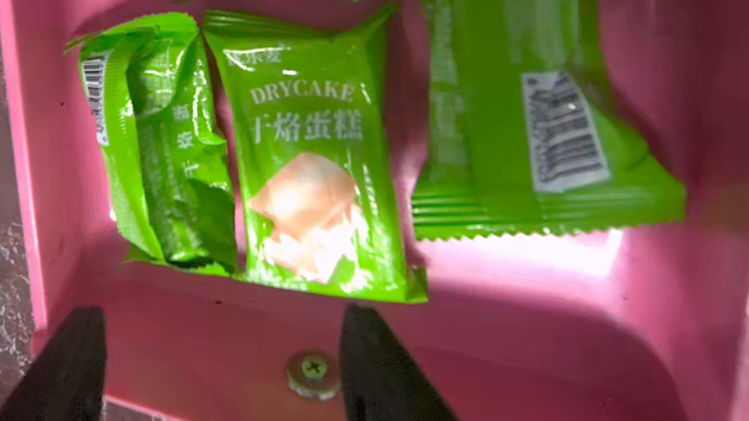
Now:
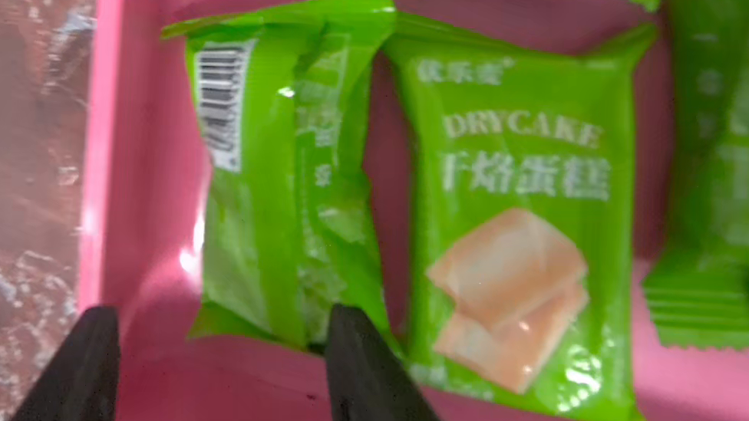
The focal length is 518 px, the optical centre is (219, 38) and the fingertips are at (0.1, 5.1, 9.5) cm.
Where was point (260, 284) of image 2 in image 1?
[136, 226]
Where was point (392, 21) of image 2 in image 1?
[195, 26]
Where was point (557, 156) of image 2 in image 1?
[328, 110]
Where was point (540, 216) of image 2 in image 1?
[323, 155]
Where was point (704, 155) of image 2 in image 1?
[425, 98]
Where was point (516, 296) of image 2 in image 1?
[314, 214]
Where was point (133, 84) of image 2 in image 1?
[51, 90]
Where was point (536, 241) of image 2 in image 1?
[322, 173]
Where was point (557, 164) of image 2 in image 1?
[329, 116]
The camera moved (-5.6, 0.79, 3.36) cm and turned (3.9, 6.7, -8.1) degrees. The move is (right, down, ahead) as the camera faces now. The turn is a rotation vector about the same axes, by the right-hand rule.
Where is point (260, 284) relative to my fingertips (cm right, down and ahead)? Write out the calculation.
Same point in image 1: (136, 226)
Lens distortion: small
Without the rotation = (136, 226) rotated by (-3.9, -6.7, 8.1) degrees = (39, 254)
Disparity in x = 39 - 260 = -221 px
Pixels from centre = 39 - 219 = -180 px
Depth = (focal length * move right - pixels from centre * move ahead) / disparity = (518 * (-5.6) - (-180) * 3.36) / (-221) = (-2900.8 - (-604.8)) / (-221) = -2296 / (-221) = 10.4 cm
Right of the camera: about 0.8 cm
Down from the camera: about 4.6 cm
Offset = (right, down, depth) - fingertips = (0.8, 4.6, 10.4) - (0.1, 5.1, 9.5) = (0.7, -0.5, 0.9) cm
Between the fingers? maybe
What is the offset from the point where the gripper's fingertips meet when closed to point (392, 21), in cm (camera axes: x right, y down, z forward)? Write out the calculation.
Same point in image 1: (195, 26)
Lens distortion: small
Without the rotation = (195, 26) rotated by (-3.9, -6.7, 8.1) degrees = (133, 54)
Disparity in x = 133 - 392 = -259 px
Pixels from centre = 133 - 219 = -86 px
Depth = (focal length * move right - pixels from centre * move ahead) / disparity = (518 * (-5.6) - (-86) * 3.36) / (-259) = (-2900.8 - (-288.96)) / (-259) = -2611.84 / (-259) = 10.1 cm
Right of the camera = (x - centre x) * depth / focal length = (392 - 219) * 10.1 / 518 = 3.4 cm
Down from the camera = (y - centre y) * depth / focal length = (21 - 38) * 10.1 / 518 = -0.3 cm
Offset = (right, down, depth) - fingertips = (3.4, -0.3, 10.1) - (0.1, 5.1, 9.5) = (3.3, -5.4, 0.6) cm
Between the fingers? no
